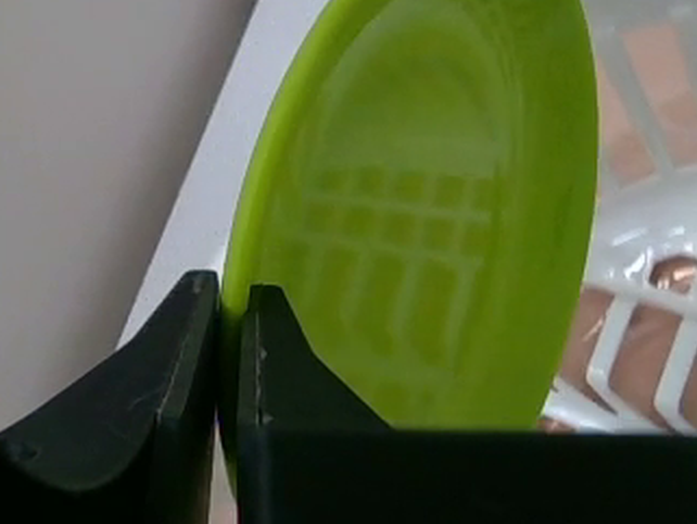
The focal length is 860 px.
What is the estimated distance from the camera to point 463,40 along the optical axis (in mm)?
184

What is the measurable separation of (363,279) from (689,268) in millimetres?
215

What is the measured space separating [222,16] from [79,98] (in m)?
0.119

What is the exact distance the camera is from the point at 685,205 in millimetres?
349

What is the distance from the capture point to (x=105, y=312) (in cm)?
50.5

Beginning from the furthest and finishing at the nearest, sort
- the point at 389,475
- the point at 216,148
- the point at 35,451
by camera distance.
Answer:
the point at 216,148, the point at 35,451, the point at 389,475

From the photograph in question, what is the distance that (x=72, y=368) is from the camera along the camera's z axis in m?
0.495

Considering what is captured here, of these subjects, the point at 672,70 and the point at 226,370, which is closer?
the point at 226,370

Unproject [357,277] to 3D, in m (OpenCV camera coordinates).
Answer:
(0.001, 0.003, 0.179)

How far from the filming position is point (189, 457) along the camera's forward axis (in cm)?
9.2

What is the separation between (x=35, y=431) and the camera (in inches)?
3.13

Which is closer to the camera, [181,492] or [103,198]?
[181,492]

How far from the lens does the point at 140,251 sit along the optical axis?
0.517 metres

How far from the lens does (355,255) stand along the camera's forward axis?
177 mm

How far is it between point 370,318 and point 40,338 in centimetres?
33.7

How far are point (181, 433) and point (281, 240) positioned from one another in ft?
0.247

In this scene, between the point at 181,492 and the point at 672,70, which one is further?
the point at 672,70

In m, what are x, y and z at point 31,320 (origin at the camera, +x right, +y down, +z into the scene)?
(-0.176, 0.033, 0.462)

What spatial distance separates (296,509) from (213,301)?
0.323 feet

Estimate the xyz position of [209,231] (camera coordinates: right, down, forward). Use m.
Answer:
(-0.080, -0.017, 0.481)

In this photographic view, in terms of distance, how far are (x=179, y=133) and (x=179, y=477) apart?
1.502 feet

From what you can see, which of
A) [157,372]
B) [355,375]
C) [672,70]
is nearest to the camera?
[157,372]

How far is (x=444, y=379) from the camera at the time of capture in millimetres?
215
